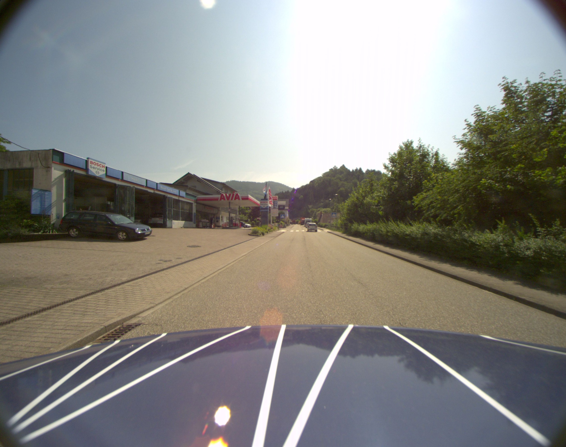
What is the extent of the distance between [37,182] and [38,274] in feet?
37.3

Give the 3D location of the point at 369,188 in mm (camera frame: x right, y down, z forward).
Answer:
(10280, -4443, 24048)

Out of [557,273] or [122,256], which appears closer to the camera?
[557,273]

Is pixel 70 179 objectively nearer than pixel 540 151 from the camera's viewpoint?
No

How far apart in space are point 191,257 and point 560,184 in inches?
526

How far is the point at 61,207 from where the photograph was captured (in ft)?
42.0

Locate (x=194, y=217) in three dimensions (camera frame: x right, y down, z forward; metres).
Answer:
(-12.90, -1.23, 28.46)

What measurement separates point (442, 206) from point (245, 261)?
897 cm

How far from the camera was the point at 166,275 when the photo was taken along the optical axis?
6299 millimetres

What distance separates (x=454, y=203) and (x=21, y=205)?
23061 millimetres

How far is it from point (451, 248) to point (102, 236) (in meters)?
16.7

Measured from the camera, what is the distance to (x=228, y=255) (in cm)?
1016

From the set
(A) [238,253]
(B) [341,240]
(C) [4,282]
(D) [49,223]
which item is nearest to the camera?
(C) [4,282]

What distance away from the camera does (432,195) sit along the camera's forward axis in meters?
9.54

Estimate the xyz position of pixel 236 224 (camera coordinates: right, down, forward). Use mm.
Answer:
(-7856, -236, 32537)

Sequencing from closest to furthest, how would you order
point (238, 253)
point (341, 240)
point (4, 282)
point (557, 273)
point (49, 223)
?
point (557, 273) → point (4, 282) → point (238, 253) → point (49, 223) → point (341, 240)

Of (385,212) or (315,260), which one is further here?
(385,212)

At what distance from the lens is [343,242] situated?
1800cm

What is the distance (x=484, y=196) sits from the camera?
7443 millimetres

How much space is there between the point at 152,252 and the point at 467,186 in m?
14.4

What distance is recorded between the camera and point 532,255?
4.90 m

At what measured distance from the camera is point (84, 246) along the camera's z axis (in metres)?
9.84

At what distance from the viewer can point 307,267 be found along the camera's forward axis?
7821 millimetres
